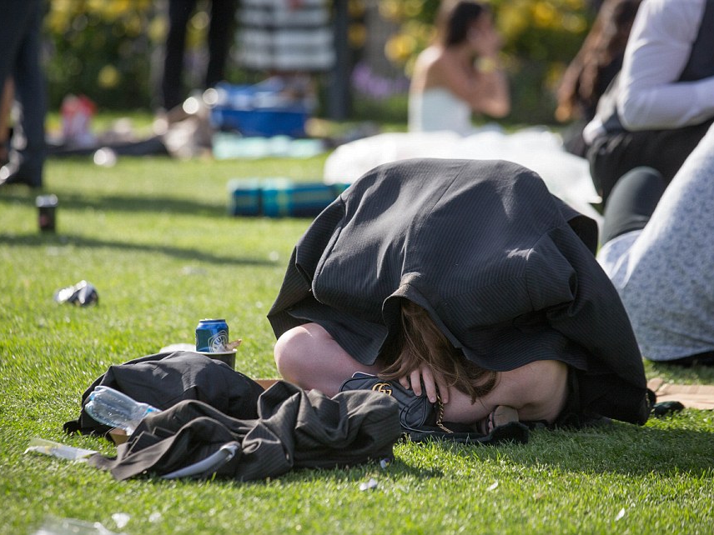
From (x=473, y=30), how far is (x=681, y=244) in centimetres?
1117

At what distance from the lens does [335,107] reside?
31.7 meters

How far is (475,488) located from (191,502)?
797 millimetres

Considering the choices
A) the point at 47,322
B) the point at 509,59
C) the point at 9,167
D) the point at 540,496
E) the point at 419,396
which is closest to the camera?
the point at 540,496

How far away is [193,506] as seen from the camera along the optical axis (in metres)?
4.59

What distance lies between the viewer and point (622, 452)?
19.3 feet

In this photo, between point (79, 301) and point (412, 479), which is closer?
point (412, 479)

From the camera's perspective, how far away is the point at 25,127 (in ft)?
53.4

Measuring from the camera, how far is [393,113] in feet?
112

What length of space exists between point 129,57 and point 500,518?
3146 cm

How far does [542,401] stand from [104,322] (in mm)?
3015

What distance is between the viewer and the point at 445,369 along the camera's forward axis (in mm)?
5950

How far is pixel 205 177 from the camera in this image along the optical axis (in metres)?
19.5

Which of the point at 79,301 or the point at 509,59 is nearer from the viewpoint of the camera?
the point at 79,301

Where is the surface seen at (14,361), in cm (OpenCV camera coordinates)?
(-122, 34, 722)

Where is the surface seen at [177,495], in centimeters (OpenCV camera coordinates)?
(-42, 53, 471)

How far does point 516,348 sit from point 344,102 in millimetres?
26090

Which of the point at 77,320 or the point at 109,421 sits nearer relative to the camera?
the point at 109,421

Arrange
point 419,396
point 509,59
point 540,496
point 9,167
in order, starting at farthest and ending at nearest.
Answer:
point 509,59, point 9,167, point 419,396, point 540,496

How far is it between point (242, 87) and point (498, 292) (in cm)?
2149

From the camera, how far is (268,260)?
11710mm

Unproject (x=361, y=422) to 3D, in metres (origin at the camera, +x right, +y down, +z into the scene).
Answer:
(0.01, 0.40, 5.21)

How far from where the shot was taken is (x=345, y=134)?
25094 millimetres
